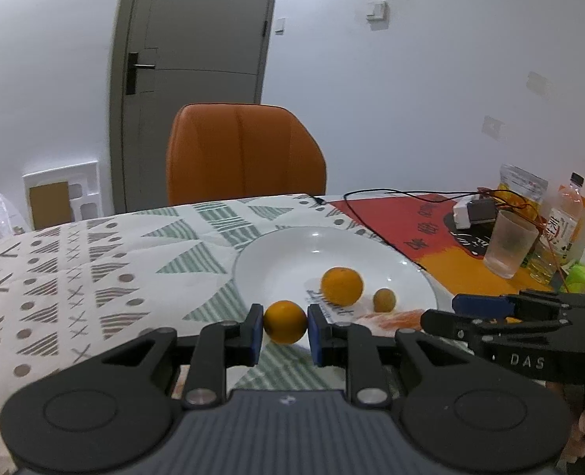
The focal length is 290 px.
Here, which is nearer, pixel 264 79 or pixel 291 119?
pixel 291 119

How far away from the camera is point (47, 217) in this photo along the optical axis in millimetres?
1147

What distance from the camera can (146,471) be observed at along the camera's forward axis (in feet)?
0.110

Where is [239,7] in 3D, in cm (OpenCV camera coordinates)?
(-29.6, -132.5, 127.3)

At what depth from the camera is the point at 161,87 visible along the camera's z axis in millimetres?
1293

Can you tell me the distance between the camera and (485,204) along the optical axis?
53.5 cm

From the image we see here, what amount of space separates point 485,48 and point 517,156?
0.337 meters

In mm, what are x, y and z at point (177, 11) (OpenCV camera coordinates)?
(-602, -1203, 1113)

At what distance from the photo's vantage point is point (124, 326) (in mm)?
218

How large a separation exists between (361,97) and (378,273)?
93.9 cm

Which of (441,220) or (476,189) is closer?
(441,220)

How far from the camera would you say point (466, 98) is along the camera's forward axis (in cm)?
69.2

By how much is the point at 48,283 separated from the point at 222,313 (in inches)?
8.38

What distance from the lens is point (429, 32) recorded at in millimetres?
711

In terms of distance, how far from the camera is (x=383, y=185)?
41.32 inches

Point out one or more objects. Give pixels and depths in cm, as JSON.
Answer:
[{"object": "white plate", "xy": [251, 261], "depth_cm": 29.5}, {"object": "plastic cup", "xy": [510, 244], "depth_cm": 39.2}]

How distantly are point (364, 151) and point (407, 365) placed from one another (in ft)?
3.659

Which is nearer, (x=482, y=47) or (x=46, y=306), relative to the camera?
(x=46, y=306)
